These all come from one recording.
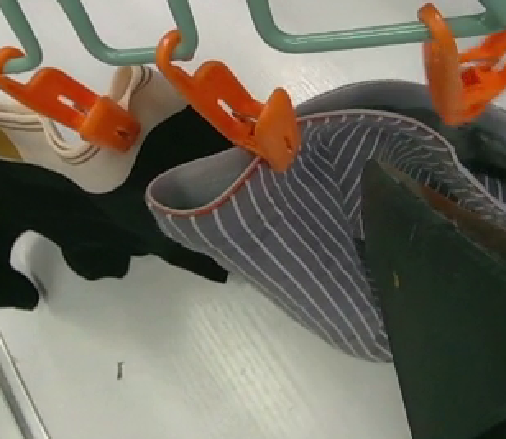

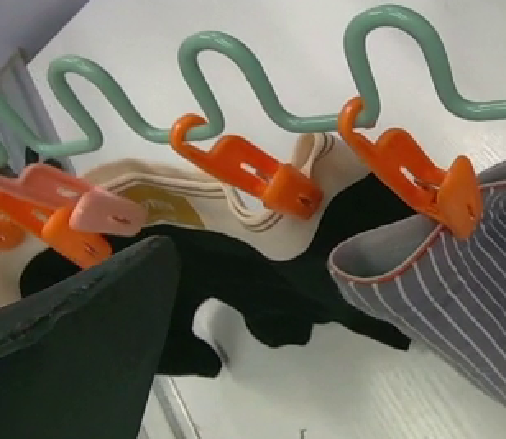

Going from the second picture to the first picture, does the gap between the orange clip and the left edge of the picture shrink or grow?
shrink
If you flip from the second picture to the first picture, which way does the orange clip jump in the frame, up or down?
up
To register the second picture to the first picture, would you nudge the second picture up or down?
up
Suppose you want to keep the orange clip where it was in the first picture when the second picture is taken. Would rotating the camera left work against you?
yes
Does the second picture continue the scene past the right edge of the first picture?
no
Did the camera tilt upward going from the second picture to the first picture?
no
